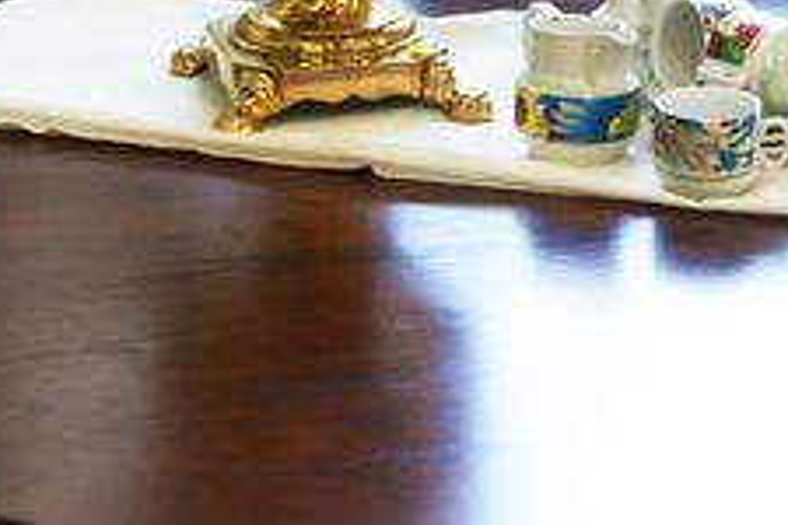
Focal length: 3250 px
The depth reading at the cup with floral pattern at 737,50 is 6.9 feet.
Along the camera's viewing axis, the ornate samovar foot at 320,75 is 7.0 feet out.
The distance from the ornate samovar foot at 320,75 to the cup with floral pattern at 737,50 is 0.9 feet.
